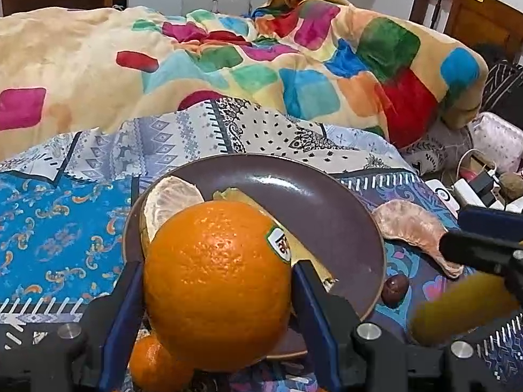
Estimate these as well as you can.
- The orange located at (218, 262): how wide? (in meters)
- ~0.048 m
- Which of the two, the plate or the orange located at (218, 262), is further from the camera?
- The plate
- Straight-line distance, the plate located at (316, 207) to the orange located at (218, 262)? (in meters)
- ~0.199 m
